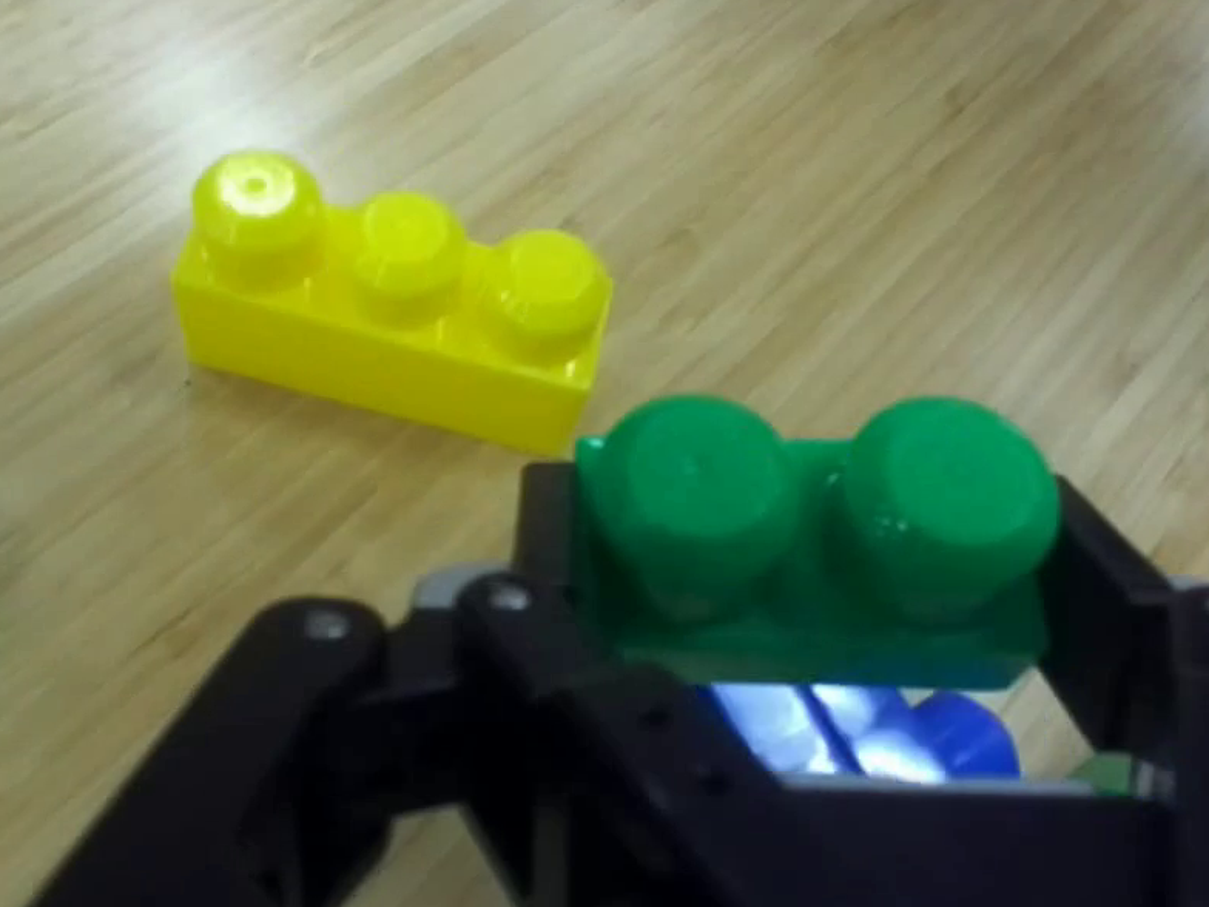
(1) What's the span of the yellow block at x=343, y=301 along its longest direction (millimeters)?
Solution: Around 92 millimeters.
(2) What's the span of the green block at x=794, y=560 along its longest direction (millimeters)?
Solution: Around 58 millimeters.
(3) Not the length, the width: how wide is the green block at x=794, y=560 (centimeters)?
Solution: Around 3.1 centimeters.
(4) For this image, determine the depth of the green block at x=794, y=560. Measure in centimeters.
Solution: Around 14.5 centimeters.
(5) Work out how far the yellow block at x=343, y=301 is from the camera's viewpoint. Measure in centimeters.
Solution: Around 24.6 centimeters.
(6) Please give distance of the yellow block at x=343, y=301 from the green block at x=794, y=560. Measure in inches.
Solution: Around 5.3 inches.
